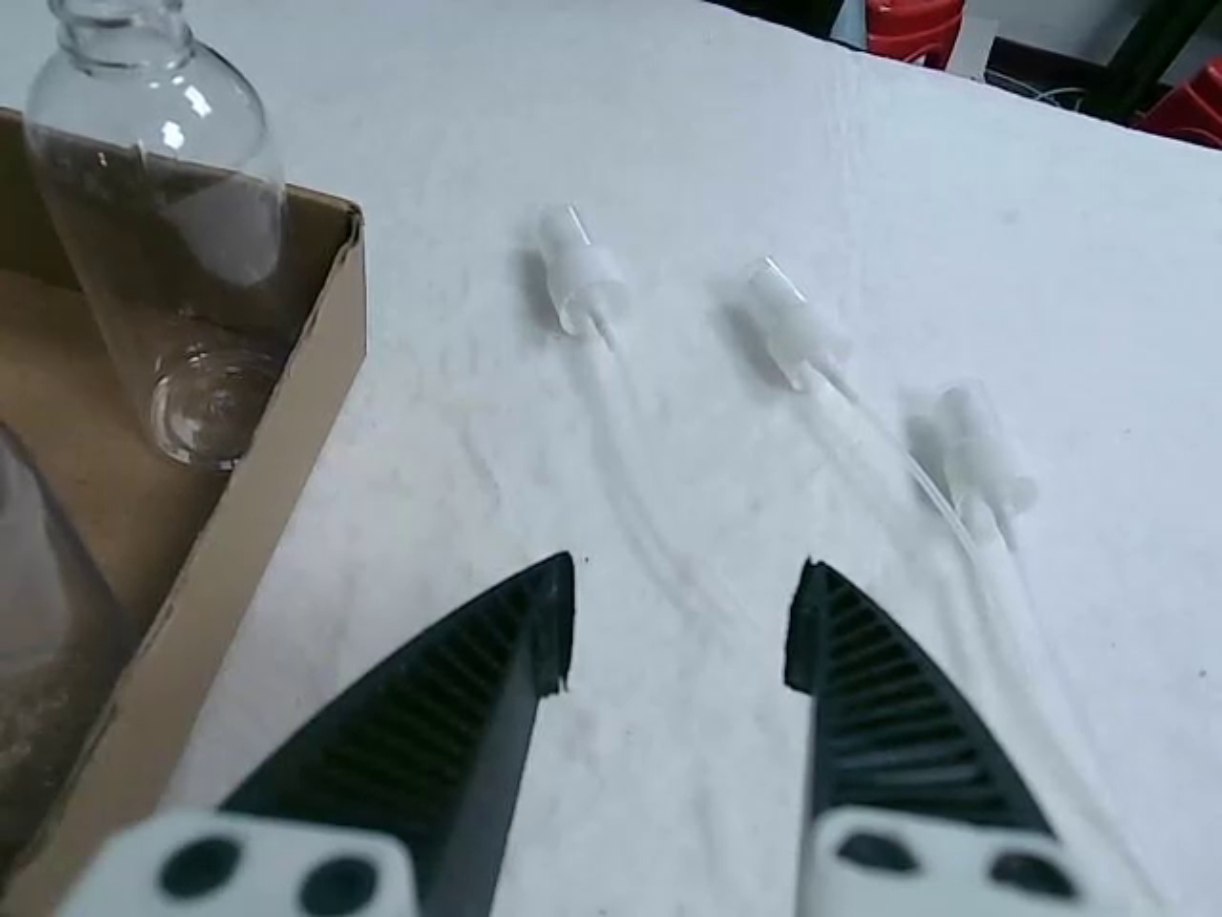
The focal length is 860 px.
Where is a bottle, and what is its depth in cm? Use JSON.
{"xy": [149, 148], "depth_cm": 14.4}
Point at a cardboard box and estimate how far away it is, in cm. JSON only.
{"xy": [155, 524], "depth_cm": 20.7}
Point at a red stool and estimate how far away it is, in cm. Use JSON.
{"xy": [1190, 109], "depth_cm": 124.9}
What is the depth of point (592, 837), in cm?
18.7
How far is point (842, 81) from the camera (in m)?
0.382
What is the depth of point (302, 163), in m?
0.286
